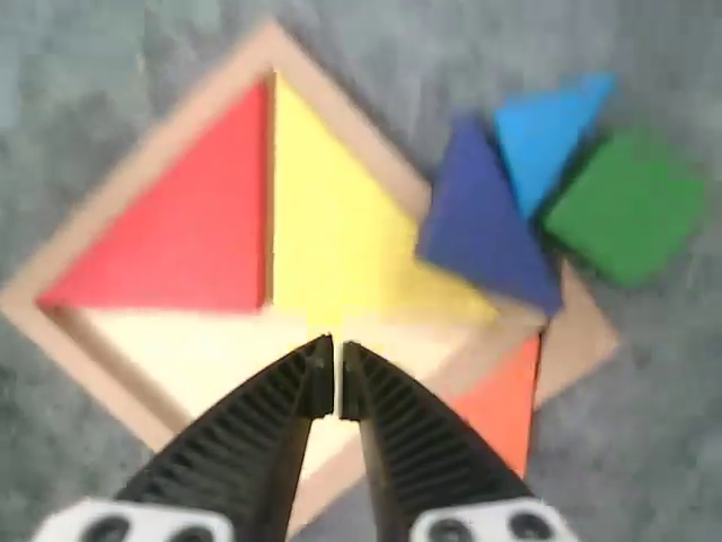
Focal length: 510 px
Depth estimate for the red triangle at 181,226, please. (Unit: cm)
Roughly 15.4 centimetres.
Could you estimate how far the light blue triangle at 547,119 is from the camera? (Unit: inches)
Roughly 5.6 inches.
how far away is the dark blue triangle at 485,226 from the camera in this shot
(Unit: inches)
Roughly 5.8 inches.
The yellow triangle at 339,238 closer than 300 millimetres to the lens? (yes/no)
Yes.
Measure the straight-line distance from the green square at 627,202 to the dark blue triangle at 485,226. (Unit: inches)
Roughly 1.6 inches.
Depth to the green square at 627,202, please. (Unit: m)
Roughly 0.146 metres.
